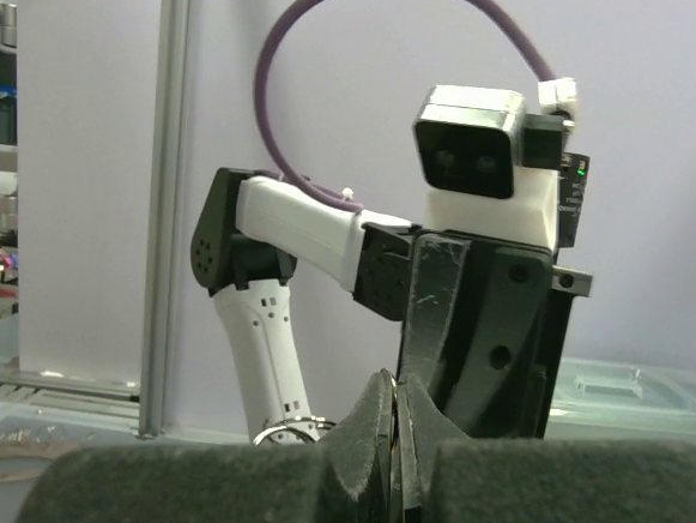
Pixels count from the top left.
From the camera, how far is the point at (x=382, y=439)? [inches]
3 inches.
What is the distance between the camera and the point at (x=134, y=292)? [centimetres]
93 centimetres.
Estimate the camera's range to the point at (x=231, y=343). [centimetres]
52 centimetres.
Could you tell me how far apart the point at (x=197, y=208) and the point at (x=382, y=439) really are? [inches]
29 inches.
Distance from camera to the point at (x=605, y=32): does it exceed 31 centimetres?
Yes.
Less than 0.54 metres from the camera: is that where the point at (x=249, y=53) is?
No.
